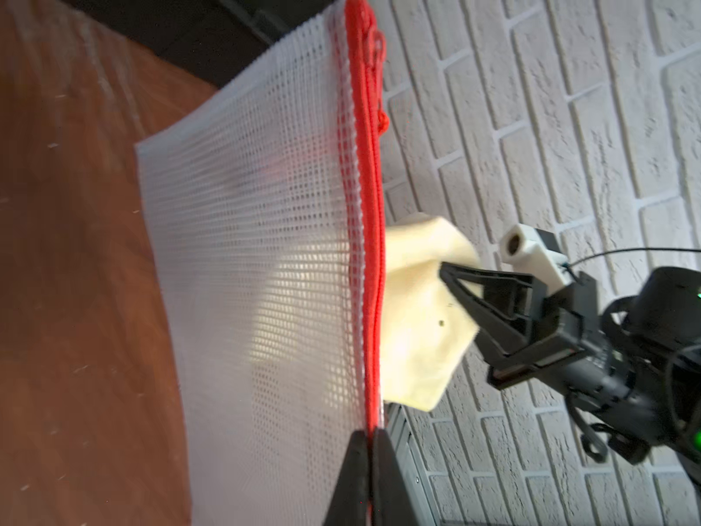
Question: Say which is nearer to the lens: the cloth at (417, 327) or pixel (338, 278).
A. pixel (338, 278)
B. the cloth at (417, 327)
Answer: A

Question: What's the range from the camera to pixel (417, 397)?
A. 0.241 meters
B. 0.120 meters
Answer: A

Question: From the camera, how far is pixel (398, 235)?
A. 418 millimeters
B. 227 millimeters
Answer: B

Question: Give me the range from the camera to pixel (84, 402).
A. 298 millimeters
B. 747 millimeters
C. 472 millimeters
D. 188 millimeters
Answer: D

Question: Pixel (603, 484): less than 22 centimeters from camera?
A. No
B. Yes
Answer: A

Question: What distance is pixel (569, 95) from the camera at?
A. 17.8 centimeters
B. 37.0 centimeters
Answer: B

